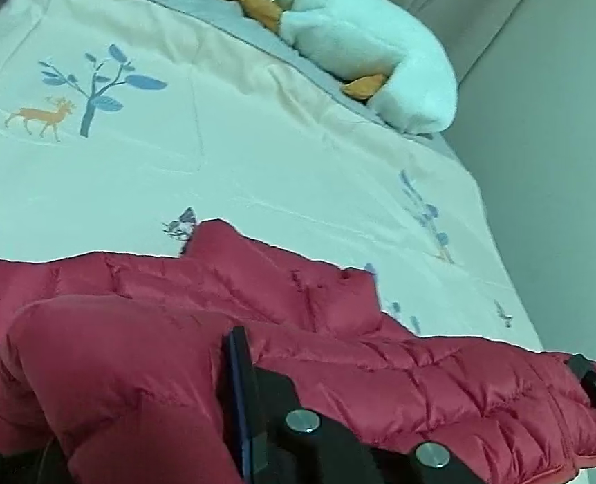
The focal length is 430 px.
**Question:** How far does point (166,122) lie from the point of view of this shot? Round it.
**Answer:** 46 centimeters.

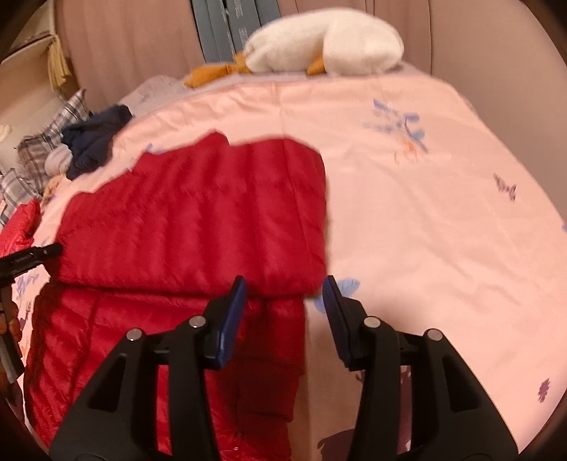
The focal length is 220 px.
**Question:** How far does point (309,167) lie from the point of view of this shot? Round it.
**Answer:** 19 centimeters.

